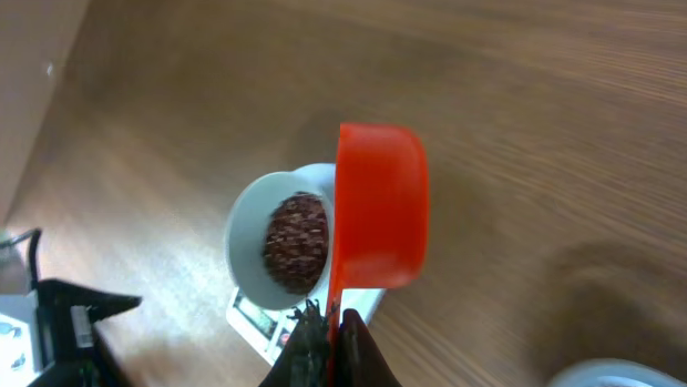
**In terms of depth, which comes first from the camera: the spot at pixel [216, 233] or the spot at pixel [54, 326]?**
The spot at pixel [54, 326] is closer to the camera.

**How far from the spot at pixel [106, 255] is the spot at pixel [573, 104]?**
I get 68.2 cm.

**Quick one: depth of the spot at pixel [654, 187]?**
Maybe 25.8 cm.

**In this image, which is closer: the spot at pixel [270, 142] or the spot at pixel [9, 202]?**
Looks like the spot at pixel [270, 142].

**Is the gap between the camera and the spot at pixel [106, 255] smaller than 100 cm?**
Yes.

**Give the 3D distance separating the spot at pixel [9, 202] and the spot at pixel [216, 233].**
They're about 71.2 cm apart.

